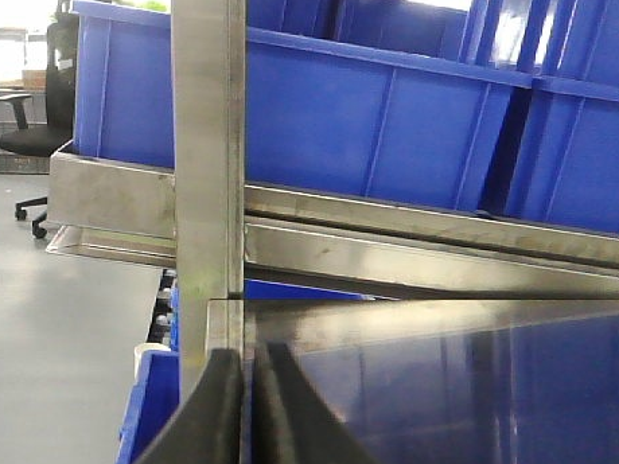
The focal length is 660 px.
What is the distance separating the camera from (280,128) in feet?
2.318

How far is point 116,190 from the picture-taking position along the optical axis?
65.2 cm

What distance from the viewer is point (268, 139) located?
708 millimetres

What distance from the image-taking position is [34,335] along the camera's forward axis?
2.173 meters

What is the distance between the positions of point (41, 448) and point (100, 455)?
0.154m

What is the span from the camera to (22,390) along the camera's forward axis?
1861 millimetres

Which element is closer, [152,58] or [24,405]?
[152,58]

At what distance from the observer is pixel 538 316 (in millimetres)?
635

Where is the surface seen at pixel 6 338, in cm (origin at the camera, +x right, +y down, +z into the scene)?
(-101.0, 35.6, 215.3)

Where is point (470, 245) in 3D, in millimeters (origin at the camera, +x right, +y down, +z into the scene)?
(167, 14, 716)

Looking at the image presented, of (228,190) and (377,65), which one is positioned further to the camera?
(377,65)

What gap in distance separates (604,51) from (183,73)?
1.447 ft

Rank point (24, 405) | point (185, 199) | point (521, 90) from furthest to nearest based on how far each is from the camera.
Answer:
point (24, 405), point (521, 90), point (185, 199)

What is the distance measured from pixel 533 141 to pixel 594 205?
99mm

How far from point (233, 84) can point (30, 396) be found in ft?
5.110

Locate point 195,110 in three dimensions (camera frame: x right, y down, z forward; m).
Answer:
(-0.102, -0.109, 0.591)

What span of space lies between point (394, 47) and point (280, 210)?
786 millimetres

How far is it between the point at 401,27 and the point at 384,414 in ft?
2.888

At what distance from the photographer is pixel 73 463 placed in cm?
157.1

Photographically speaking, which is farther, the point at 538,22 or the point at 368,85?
the point at 538,22

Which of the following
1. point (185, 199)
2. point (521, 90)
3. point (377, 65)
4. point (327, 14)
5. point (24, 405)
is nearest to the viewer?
point (185, 199)

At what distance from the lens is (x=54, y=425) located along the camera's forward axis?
171.3 cm

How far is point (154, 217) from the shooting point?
664 mm
